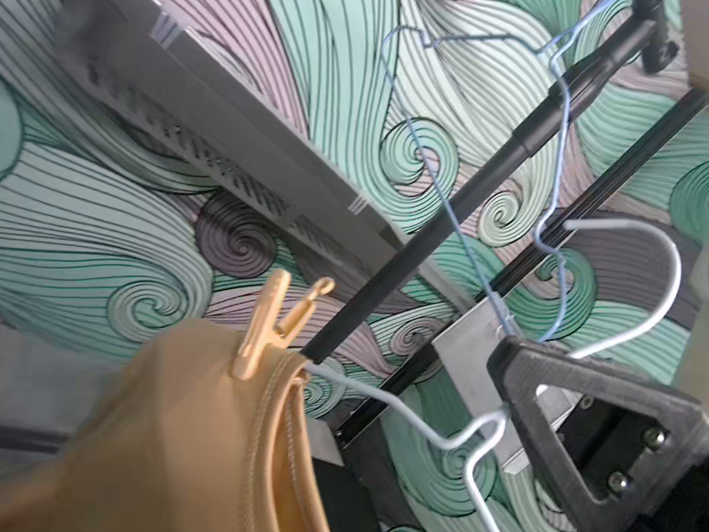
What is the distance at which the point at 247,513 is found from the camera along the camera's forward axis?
0.20 m

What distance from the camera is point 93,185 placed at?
596mm

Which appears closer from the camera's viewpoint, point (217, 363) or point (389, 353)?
point (217, 363)

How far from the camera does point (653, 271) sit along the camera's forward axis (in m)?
0.73

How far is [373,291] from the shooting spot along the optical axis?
1.407 feet

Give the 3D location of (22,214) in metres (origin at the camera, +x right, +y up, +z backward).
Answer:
(-0.349, 0.045, -0.590)

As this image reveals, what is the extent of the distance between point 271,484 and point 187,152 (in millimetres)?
311

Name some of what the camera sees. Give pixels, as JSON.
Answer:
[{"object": "white hanger", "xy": [677, 272]}]

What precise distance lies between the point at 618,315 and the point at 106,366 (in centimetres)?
78.8

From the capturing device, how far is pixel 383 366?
0.95 m

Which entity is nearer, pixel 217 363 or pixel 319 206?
pixel 217 363

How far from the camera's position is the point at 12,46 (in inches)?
20.15

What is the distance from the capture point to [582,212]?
84.7 centimetres

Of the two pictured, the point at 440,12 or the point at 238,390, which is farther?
the point at 440,12

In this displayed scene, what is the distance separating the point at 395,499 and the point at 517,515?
255 mm

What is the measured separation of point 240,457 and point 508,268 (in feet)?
2.54

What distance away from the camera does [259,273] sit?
2.409ft

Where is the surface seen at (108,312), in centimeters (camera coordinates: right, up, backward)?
(-31.7, -6.5, -68.7)
